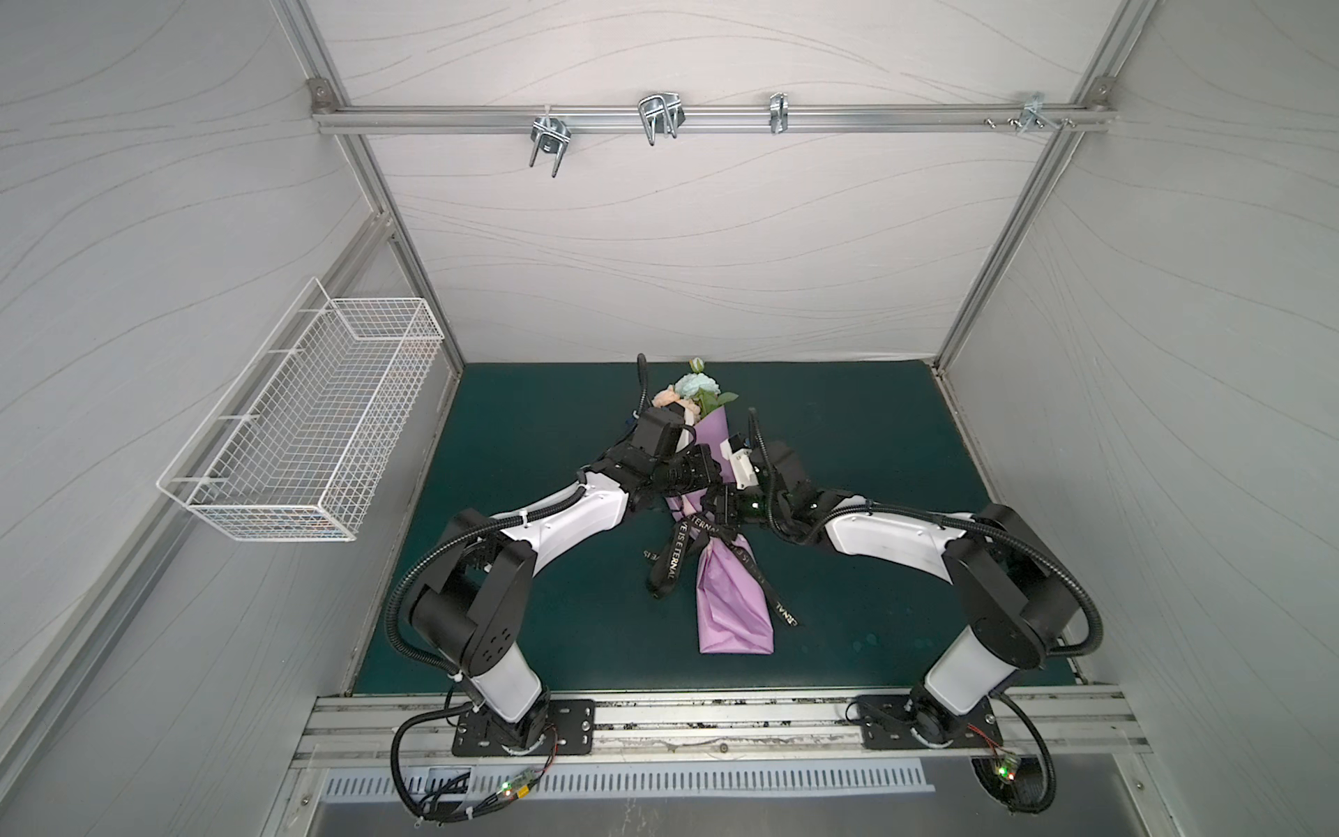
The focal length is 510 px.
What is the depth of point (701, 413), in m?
1.097
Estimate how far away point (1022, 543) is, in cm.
46.0
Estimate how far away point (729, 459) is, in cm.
83.8
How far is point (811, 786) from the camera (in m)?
0.711
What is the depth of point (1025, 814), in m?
0.689
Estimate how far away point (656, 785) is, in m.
0.711
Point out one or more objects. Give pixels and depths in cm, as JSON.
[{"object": "white wire basket", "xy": [299, 446], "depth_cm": 69.4}, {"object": "white vent grille strip", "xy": [344, 782], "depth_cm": 70.9}]
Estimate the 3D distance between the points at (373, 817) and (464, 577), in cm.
47.2
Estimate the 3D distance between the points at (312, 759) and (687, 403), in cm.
82.6
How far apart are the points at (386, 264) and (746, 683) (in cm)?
100.1
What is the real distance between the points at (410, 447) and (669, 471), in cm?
64.4
